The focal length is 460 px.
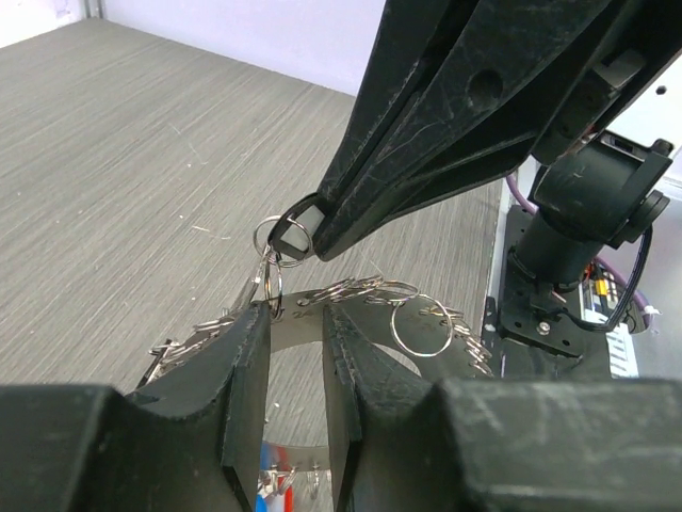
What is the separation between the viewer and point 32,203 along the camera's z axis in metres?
0.40

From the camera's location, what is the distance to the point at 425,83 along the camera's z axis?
4.86 inches

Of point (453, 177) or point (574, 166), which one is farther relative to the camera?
point (574, 166)

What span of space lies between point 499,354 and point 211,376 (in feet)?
1.12

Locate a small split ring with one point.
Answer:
(270, 240)

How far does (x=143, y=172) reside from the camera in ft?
1.53

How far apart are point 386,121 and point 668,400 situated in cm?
10.6

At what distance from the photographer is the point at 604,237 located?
37.7 cm

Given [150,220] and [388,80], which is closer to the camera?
[388,80]

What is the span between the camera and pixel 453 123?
11.7cm

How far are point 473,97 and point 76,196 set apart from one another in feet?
1.37

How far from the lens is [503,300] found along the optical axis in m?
0.42

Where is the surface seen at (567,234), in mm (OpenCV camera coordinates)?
(192, -19, 408)

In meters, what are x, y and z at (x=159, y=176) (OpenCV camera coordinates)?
(-0.190, -0.083, 0.466)

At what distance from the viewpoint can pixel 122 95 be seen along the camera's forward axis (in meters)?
0.57

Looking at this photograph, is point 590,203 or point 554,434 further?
point 590,203

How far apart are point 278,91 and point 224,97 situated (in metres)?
0.09

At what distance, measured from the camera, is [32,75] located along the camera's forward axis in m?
0.57
